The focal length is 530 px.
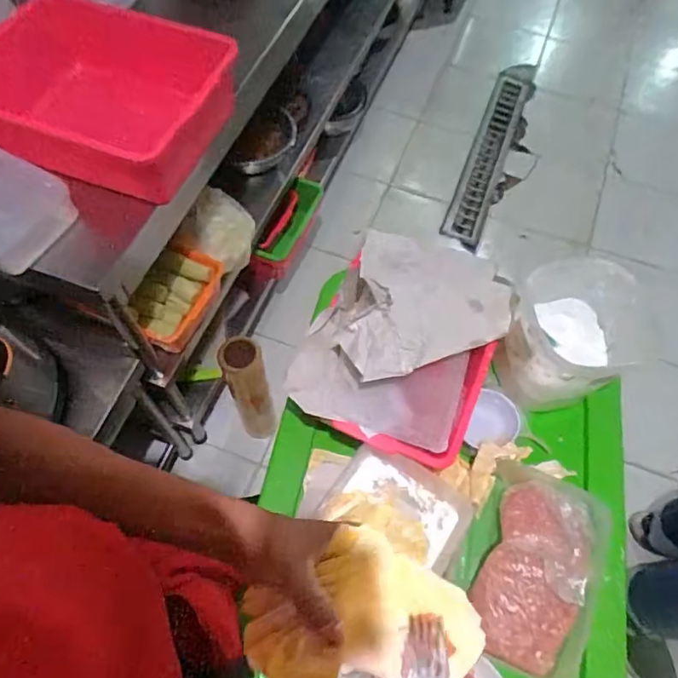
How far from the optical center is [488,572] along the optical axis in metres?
0.663

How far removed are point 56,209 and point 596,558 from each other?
38.02 inches

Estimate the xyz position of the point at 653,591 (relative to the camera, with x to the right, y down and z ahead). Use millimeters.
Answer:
(863, 692, 1397)

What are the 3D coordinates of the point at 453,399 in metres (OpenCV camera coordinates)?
(0.153, 0.080, 0.698)

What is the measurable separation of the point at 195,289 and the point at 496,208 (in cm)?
151.9

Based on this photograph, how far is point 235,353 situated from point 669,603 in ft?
4.367

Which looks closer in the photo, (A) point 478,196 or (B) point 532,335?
(B) point 532,335

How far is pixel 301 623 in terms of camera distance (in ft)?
1.123

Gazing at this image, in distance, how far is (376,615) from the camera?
1.154ft

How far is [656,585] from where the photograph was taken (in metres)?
1.395

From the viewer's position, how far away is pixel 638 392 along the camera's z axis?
6.064ft

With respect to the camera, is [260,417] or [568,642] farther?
[260,417]

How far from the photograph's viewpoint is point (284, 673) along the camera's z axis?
0.355m

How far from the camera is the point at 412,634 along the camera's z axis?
35.0 cm

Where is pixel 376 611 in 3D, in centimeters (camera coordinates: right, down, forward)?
(2.6, 18.6, 35.2)

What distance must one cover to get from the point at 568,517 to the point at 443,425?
0.663ft

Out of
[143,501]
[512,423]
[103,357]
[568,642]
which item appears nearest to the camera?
[143,501]

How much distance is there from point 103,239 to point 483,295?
748 millimetres

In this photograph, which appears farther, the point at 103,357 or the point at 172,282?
the point at 172,282

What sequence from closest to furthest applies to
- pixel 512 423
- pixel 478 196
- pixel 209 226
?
pixel 512 423 → pixel 209 226 → pixel 478 196

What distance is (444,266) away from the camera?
32.37 inches

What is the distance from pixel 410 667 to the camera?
0.345 metres

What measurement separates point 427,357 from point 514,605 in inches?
12.98
